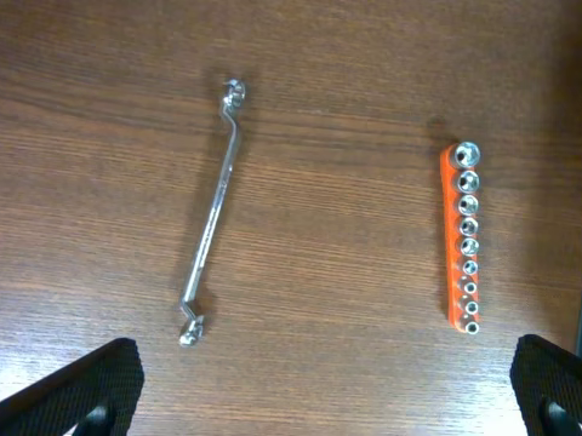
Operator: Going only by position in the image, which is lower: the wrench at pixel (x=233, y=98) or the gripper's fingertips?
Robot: the gripper's fingertips
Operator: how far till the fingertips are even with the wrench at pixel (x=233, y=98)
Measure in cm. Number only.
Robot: 17.4
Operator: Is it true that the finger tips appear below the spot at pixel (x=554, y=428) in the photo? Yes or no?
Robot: no
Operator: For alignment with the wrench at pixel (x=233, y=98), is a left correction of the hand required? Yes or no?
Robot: yes
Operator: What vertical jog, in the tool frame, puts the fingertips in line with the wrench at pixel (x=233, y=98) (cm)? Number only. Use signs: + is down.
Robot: -3.3
